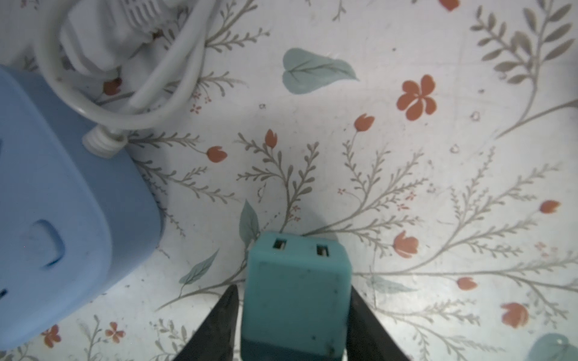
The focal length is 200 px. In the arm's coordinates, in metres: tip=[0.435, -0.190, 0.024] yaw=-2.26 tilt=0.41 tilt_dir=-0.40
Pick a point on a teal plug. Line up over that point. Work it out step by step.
Teal plug: pixel (297, 293)
Spot straight below the gripper: (287, 297)
Gap right in the picture ≈ 0.006 m
Gap up in the picture ≈ 0.014 m
Picture right, in the arm's axes = (cos(yaw), sin(yaw)) = (cos(-2.26), sin(-2.26)) = (-0.636, -0.772)
Picture up, in the arm's axes = (-sin(yaw), cos(yaw)) = (0.772, -0.636)
Move = gap right × picture right + gap up × picture up = 0.006 × (-0.636, -0.772) + 0.014 × (0.772, -0.636) = (0.007, -0.014) m
Target = tip + move = (0.435, -0.190) + (0.007, -0.014) = (0.442, -0.204) m
Length of the move = √(0.007² + (-0.014)²) = 0.016 m
Lined up already (within 0.02 m)? 0.016 < 0.02, so yes
